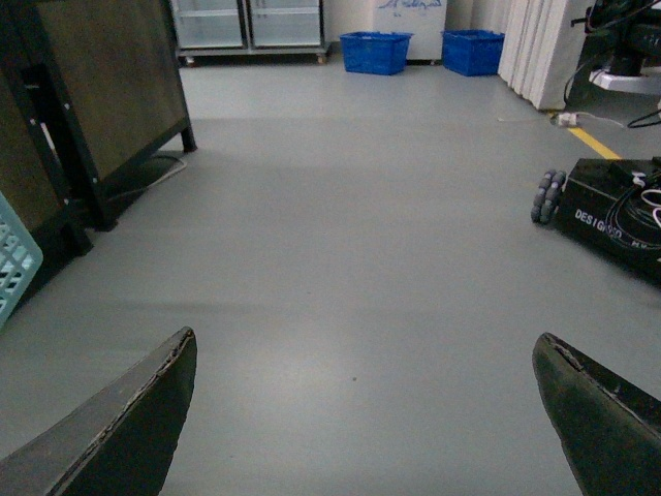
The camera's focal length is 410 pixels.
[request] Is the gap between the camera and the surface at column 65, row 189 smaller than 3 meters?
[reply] Yes
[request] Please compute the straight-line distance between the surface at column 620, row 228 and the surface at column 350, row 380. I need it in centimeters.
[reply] 73.6 centimeters
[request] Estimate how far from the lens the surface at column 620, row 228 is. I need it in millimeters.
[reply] 958 millimeters
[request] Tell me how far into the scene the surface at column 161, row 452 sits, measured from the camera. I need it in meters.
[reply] 0.082 meters
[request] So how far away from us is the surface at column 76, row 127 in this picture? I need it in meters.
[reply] 1.095 meters
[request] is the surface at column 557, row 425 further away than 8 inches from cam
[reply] No
